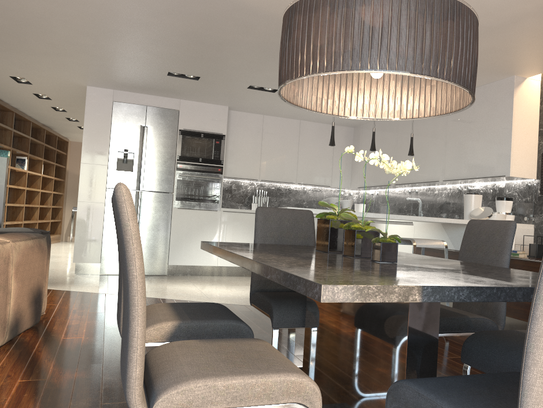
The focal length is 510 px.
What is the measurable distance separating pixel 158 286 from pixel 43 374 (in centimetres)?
338

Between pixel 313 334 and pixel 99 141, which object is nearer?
pixel 313 334

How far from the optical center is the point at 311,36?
1801 millimetres

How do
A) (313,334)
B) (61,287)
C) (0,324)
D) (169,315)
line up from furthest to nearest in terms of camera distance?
1. (61,287)
2. (0,324)
3. (313,334)
4. (169,315)

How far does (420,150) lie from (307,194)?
252 centimetres

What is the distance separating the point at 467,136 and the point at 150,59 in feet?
11.8

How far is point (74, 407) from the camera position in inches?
93.6

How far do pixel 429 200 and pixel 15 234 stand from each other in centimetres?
499

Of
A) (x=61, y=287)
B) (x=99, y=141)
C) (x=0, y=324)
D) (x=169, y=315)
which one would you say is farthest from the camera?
(x=99, y=141)

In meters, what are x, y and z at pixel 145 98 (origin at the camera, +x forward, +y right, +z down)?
(7.24, -1.73, -1.46)

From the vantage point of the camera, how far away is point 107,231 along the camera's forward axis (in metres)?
7.10

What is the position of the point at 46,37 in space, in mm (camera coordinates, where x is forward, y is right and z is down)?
(5138, -2162, -1606)

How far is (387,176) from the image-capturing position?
23.8ft

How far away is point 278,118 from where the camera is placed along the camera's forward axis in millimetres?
8074

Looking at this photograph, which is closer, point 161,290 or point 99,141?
point 161,290

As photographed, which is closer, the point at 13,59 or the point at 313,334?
the point at 313,334

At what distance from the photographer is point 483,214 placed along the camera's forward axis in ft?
16.3

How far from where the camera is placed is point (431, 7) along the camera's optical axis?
1.69 m

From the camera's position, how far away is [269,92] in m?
6.56

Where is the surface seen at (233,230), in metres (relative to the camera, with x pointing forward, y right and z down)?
(7.59, -0.55, 0.39)

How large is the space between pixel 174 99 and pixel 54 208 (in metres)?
6.76

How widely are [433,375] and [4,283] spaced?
2.56 m

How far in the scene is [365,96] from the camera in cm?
206
